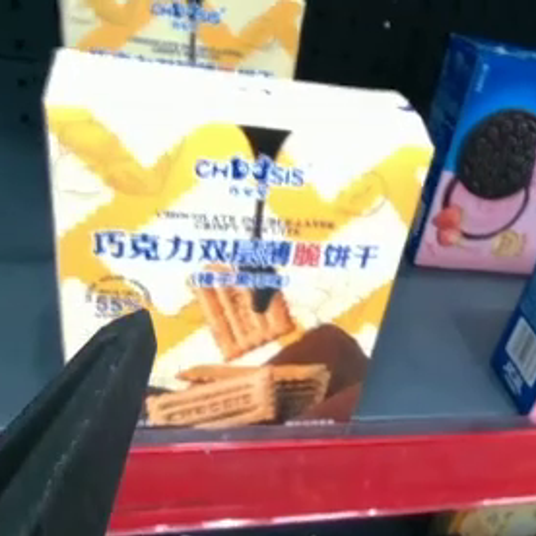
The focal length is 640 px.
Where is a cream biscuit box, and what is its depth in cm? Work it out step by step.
Position in the image: (235, 191)
Edge pixels: (54, 229), (395, 274)
Apparent span = √((395 − 54)² + (274 − 229)²) = 344 px
Actual span ≈ 11.6 cm
Distance = focal length × actual span / apparent span = 640 × 11.6 / 344 = 21.6 cm
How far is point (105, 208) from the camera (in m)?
0.19
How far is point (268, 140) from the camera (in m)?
0.19
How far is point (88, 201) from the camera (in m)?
0.19
